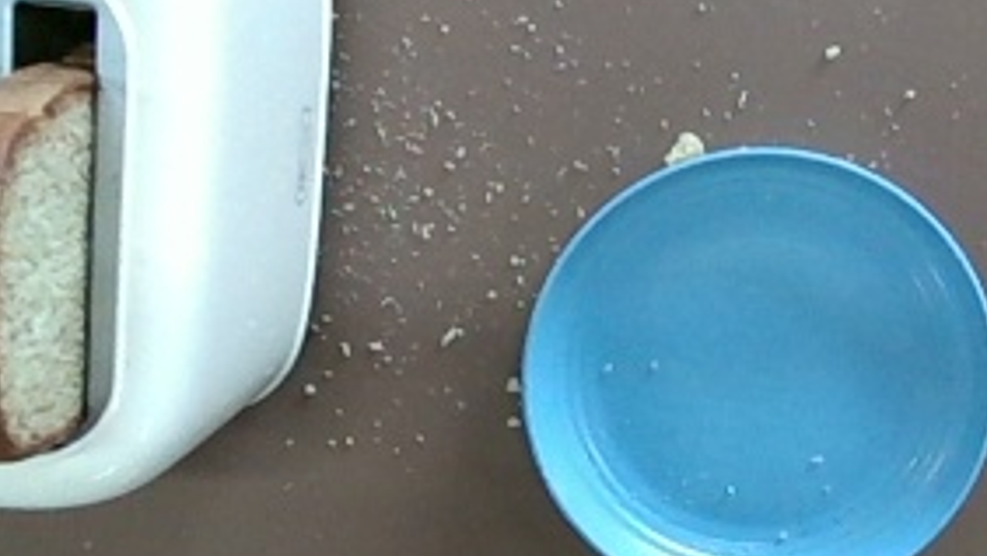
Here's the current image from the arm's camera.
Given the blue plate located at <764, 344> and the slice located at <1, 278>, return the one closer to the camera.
slice
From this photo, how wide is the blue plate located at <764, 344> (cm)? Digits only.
19.4
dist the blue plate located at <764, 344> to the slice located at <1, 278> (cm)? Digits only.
31.0
